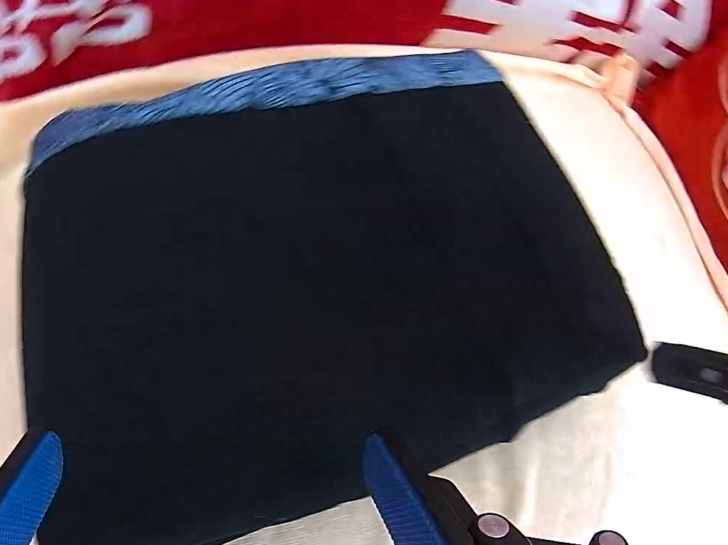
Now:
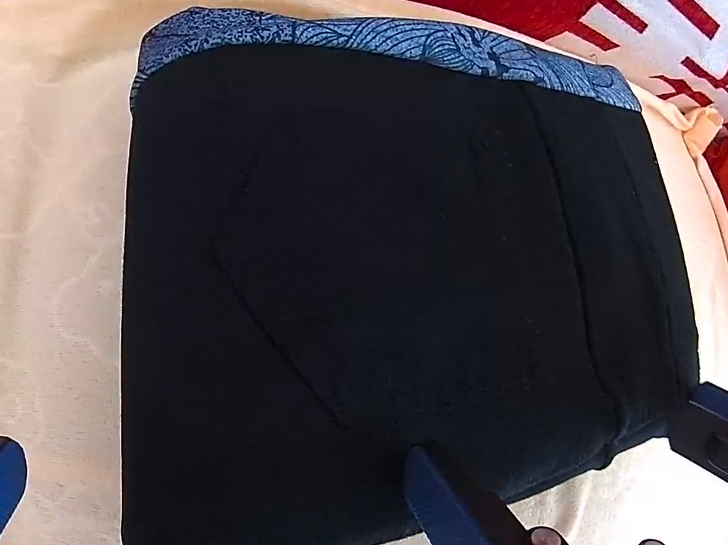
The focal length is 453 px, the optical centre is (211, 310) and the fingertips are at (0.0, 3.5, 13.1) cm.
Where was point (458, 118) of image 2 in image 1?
[287, 150]
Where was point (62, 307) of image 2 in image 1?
[10, 376]
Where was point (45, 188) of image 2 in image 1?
out of view
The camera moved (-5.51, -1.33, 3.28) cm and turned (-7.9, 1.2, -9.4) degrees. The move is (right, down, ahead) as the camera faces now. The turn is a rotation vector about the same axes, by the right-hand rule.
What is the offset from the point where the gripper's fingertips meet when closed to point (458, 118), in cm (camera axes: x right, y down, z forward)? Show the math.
In image 1: (287, 150)
Lens distortion: too large to triangulate
Depth by eye ≈ 15.0 cm
Right of the camera ≈ 9.9 cm
Down from the camera ≈ -7.7 cm
From the fingertips = (right, down, depth) - fingertips = (9.9, -7.7, 15.0) - (0.0, 3.5, 13.1) = (9.9, -11.2, 1.9) cm
Would closing now pinch that exact spot? no
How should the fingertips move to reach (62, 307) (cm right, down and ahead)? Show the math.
In image 1: (10, 376)
Lens distortion: too large to triangulate
Depth by eye ≈ 21.4 cm
Right of the camera ≈ -7.4 cm
Down from the camera ≈ -0.2 cm
From the fingertips = (right, down, depth) - fingertips = (-7.4, -0.2, 21.4) - (0.0, 3.5, 13.1) = (-7.4, -3.7, 8.3) cm
Would closing now pinch that exact spot? no
